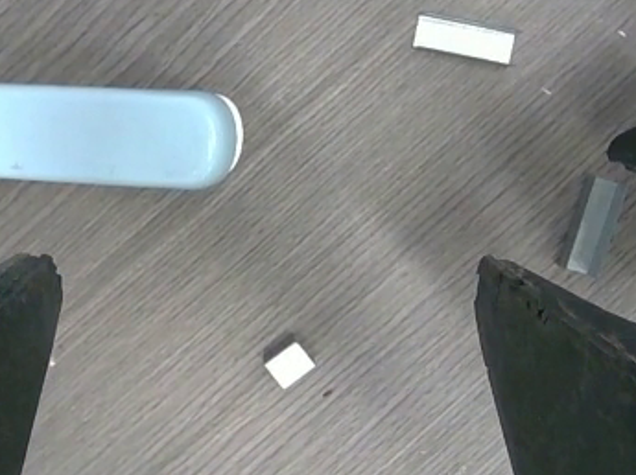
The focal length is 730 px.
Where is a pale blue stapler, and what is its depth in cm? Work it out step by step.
Location: (58, 135)
Edges: (63, 182), (67, 87)
Size in the image = sqrt((67 - 63)**2 + (182 - 87)**2) = 95 px
Actual size ~ 2.7 cm
Depth = focal length * actual size / size in the image = 730 * 2.7 / 95 = 20.7 cm
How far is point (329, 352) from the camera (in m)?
0.266
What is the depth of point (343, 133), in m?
0.258
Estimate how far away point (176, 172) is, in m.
0.202
